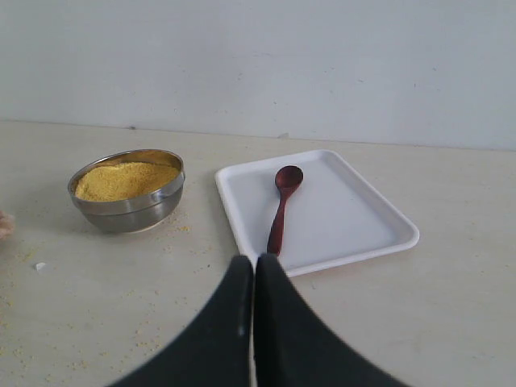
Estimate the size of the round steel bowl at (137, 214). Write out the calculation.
Real size: about 12.7 cm
Edges: (75, 205), (184, 178)
Size in pixels = sqrt((184 - 75)^2 + (205 - 178)^2) = 112 px
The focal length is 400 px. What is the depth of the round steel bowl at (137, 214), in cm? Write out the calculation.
Depth = focal length * real size / size in pixels = 400 * 12.7 / 112 = 45.4 cm
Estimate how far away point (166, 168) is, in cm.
53.9
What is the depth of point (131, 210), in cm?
45.0
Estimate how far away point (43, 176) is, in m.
0.664
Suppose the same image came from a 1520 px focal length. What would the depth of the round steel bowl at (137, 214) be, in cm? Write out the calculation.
Depth = focal length * real size / size in pixels = 1520 * 12.7 / 112 = 172.4 cm
